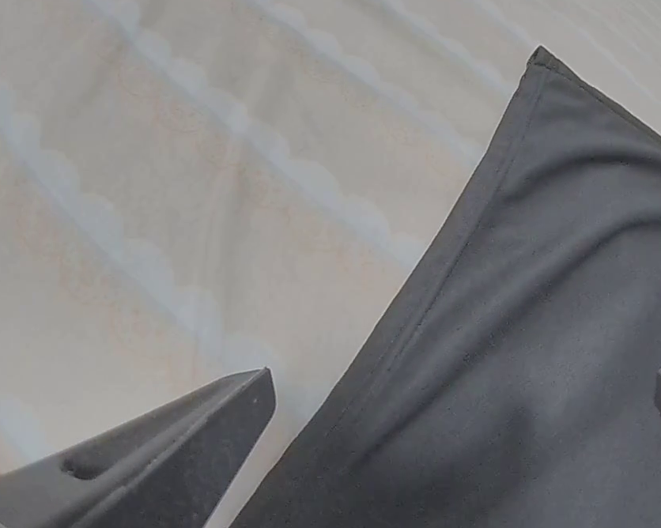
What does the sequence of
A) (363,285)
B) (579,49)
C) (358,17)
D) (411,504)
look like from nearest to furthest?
(411,504) → (363,285) → (358,17) → (579,49)

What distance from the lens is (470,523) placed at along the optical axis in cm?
14.3

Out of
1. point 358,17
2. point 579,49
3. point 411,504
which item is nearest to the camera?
point 411,504

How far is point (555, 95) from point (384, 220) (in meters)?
0.169

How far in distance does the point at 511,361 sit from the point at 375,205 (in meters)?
0.095

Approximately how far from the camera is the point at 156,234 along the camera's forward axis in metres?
0.167

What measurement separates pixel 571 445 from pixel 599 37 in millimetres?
377

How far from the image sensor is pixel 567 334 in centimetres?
18.0

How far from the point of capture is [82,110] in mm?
175

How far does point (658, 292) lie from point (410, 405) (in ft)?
0.534

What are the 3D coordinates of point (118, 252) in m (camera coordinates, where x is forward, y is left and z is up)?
(0.162, 0.083, 0.002)

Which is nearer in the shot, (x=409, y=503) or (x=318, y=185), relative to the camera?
(x=409, y=503)

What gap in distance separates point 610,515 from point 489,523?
0.213 feet

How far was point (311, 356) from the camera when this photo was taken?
16.3 cm

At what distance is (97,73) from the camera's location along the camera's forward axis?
18.2 centimetres

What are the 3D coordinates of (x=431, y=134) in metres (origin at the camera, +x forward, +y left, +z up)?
(0.212, -0.053, 0.070)

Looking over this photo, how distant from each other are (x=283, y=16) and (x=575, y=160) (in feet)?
0.668

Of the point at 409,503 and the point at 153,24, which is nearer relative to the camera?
the point at 409,503

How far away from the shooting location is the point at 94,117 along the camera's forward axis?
0.577 feet

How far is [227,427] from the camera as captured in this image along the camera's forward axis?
0.306 feet

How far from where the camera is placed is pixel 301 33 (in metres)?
0.219

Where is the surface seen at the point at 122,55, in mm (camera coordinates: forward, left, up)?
(189, 111, 97)

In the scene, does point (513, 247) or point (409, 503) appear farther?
point (513, 247)
